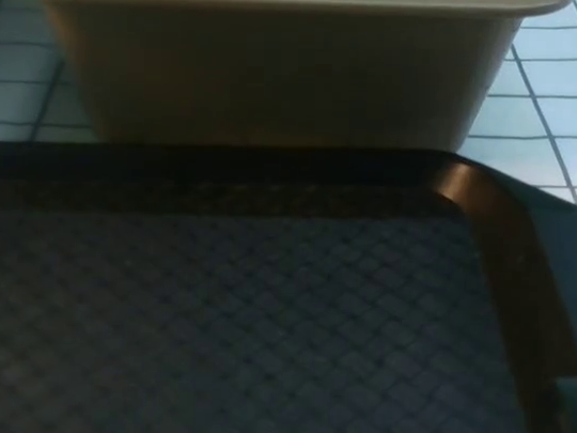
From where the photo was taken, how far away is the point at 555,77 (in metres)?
0.491

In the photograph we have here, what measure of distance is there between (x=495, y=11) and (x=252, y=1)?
3.49 inches

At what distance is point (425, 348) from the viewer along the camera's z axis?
0.326 metres

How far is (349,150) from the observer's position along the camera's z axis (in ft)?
1.314

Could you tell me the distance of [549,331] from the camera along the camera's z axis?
12.33 inches

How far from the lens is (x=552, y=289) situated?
318 millimetres

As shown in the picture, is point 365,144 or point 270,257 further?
point 365,144

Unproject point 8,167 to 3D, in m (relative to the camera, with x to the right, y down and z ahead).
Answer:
(-0.113, -0.020, 0.399)

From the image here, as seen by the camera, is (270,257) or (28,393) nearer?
(28,393)

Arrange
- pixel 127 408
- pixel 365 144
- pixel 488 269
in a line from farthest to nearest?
pixel 365 144
pixel 488 269
pixel 127 408

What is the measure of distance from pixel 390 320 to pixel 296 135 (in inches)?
4.51

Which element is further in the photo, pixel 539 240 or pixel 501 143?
pixel 501 143

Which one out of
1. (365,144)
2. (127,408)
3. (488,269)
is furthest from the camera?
(365,144)

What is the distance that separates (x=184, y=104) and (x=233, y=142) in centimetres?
3.1

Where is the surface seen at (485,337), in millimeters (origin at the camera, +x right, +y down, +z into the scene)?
(67, 41, 330)

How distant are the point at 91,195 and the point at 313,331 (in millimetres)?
117

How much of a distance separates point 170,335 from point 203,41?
0.376ft

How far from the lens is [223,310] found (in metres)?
0.339

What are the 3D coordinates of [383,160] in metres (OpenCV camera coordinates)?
(0.039, -0.023, 0.396)

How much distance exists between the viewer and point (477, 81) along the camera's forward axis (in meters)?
0.391

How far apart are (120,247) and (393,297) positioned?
10.4 cm

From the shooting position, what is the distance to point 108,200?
0.390m

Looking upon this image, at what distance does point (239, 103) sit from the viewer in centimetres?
40.3
